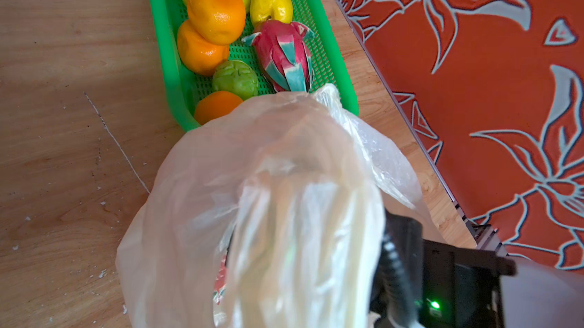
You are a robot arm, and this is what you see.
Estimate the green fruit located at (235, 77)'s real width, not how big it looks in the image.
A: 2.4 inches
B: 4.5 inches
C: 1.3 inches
A: 2.4 inches
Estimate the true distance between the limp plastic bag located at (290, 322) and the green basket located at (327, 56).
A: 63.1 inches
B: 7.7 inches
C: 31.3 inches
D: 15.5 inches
D: 15.5 inches
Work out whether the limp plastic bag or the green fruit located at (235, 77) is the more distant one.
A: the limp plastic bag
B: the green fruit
B: the green fruit
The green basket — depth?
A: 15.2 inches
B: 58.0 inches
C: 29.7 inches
A: 15.2 inches
